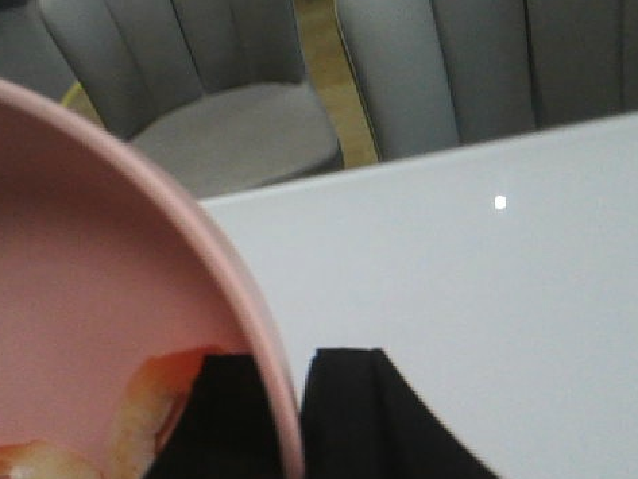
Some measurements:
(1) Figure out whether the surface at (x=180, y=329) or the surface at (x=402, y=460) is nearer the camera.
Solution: the surface at (x=402, y=460)
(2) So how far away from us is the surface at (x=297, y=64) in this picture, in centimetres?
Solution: It's 137.5 centimetres away.
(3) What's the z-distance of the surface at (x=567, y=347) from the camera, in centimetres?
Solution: About 38.4 centimetres from the camera.
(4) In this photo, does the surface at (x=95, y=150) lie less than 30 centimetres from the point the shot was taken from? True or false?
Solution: True
